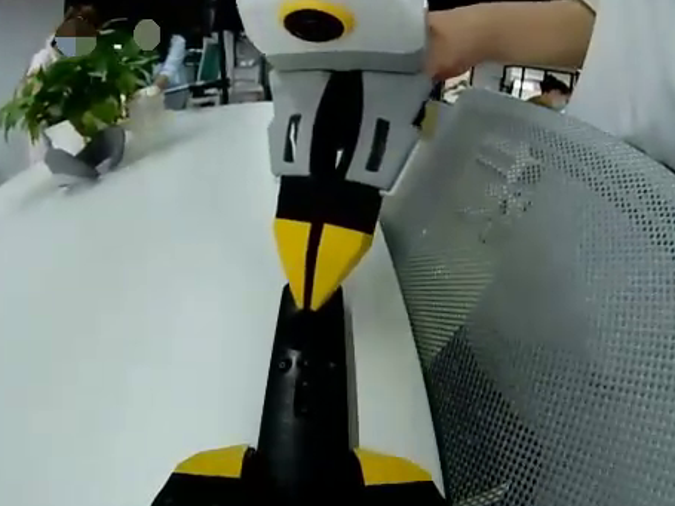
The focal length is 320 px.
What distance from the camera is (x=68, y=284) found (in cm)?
19.8

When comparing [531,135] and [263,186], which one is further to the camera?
[263,186]

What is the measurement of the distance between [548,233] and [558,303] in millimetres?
44

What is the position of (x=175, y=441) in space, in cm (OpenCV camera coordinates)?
(-7.5, 8.7, 11.2)

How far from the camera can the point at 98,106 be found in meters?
0.419

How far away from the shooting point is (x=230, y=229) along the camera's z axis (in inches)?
11.04

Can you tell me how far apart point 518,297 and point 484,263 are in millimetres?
38

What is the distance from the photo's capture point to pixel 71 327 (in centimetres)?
15.9

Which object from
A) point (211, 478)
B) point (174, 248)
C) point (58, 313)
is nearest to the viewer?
point (211, 478)

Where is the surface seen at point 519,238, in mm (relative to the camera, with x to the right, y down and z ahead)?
(122, -13, 184)

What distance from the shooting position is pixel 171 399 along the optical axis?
13.1cm

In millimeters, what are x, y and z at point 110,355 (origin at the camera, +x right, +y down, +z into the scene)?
(-139, 59, 148)

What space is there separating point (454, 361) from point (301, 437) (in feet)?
0.424

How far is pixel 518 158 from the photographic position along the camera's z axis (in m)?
0.194

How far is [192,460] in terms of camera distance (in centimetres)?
7.8

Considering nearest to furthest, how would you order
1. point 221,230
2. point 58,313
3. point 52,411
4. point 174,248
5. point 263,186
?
1. point 52,411
2. point 58,313
3. point 174,248
4. point 221,230
5. point 263,186

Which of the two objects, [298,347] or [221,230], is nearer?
[298,347]

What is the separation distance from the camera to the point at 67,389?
0.120 meters

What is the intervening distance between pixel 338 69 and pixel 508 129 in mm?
145

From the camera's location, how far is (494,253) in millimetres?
199

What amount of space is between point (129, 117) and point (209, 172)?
0.292m

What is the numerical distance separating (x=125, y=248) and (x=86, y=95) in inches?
16.68

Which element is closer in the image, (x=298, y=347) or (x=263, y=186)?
(x=298, y=347)
